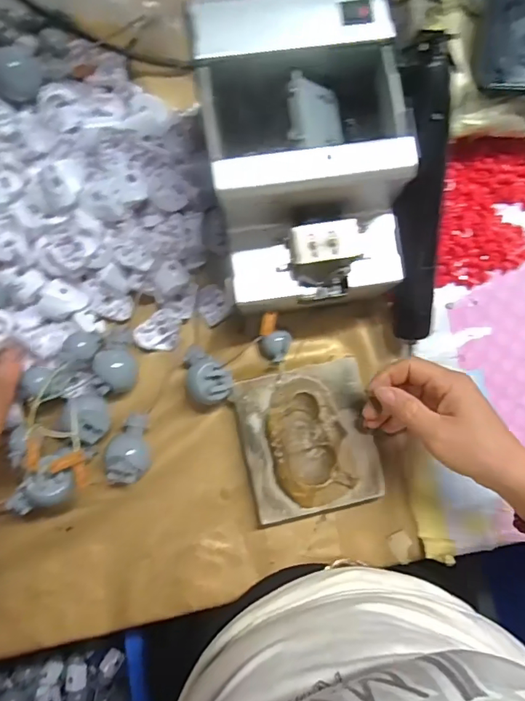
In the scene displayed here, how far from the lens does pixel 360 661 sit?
0.287 m

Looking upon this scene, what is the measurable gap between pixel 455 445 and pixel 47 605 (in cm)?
35.4

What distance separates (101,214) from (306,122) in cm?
18.1

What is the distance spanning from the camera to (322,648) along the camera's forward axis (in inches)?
12.00

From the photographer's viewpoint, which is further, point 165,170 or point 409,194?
point 165,170

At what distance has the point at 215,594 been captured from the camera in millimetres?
421

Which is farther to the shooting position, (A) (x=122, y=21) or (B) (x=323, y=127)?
(A) (x=122, y=21)

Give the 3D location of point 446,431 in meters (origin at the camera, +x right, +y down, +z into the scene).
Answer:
(0.123, 0.053, 0.322)

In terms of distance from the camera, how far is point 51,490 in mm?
375

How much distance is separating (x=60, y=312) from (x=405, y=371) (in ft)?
0.892

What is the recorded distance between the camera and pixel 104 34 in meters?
0.428

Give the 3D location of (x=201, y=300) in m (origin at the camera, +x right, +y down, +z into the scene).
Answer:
(-0.051, -0.044, 0.430)

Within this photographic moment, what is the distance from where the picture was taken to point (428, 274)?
37.7 cm

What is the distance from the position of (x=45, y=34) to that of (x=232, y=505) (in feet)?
1.447

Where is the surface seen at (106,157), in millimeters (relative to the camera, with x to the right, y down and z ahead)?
(-121, -152, 396)

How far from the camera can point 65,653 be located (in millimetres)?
741

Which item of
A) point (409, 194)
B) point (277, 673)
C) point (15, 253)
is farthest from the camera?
point (15, 253)

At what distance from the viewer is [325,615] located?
0.339 m

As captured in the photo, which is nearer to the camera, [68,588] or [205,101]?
[205,101]

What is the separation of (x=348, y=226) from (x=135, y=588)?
338mm

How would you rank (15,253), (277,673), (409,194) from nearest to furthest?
(277,673) → (409,194) → (15,253)

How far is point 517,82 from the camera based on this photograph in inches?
15.16

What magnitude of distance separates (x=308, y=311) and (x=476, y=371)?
0.159 meters
